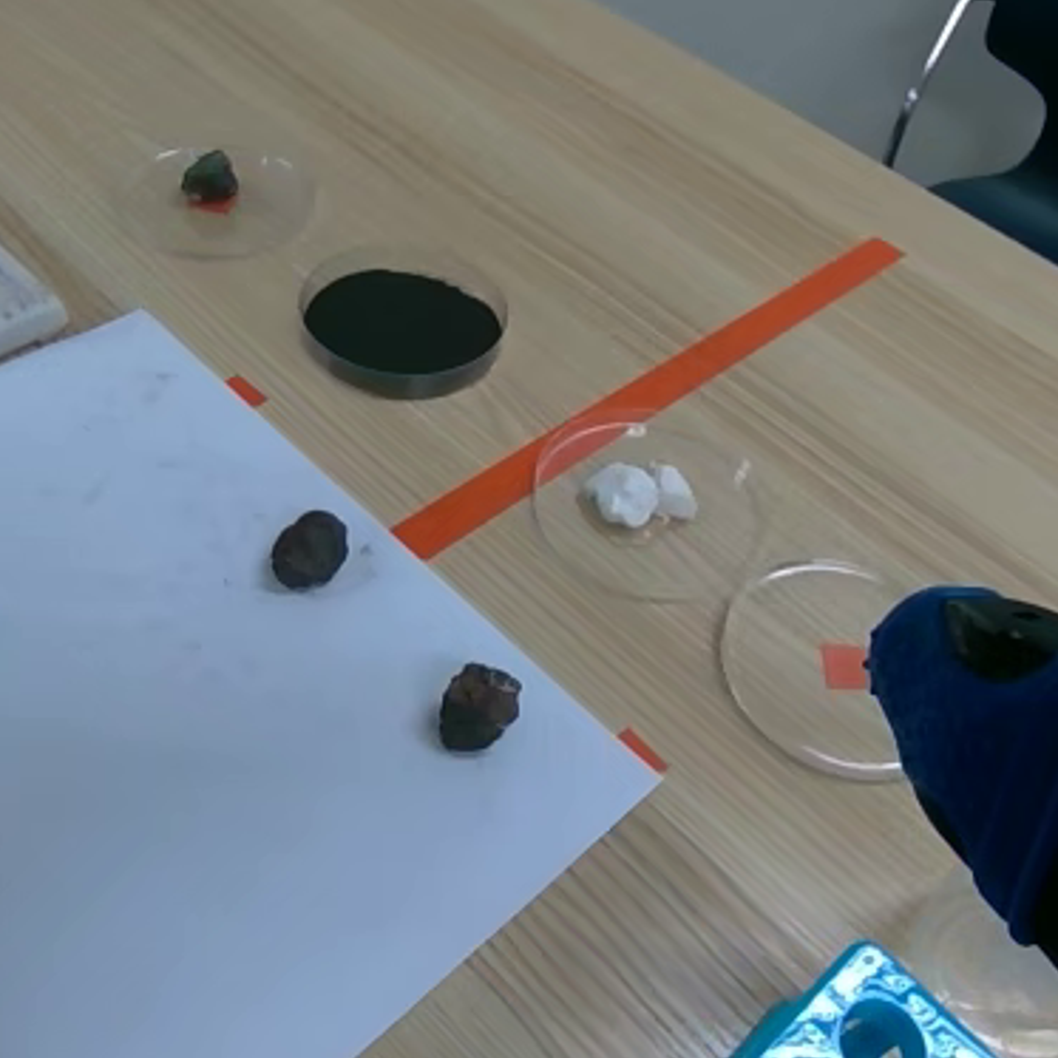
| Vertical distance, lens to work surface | 316 mm |
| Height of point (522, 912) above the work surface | 0 mm |
